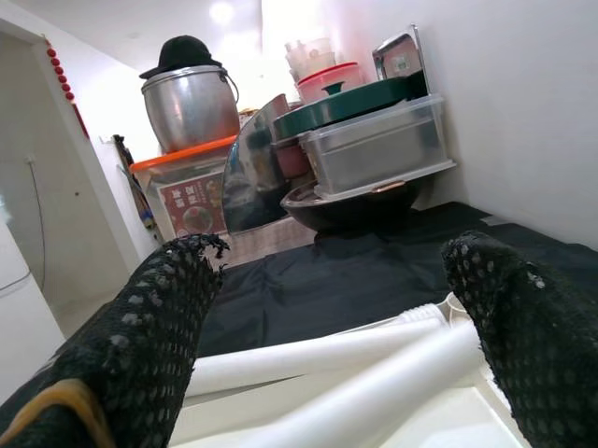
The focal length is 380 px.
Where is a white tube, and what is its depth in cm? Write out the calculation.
Location: (377, 400)
Edge pixels: (351, 379), (380, 431)
Apparent span = sqrt((380 - 351)**2 + (431 - 379)**2) = 60 px
Real span ~ 5.1 cm
Distance = focal length * real span / apparent span = 380 * 5.1 / 60 = 32.3 cm
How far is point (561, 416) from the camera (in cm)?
6.4
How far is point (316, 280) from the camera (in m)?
0.62
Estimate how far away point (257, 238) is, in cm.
114.4
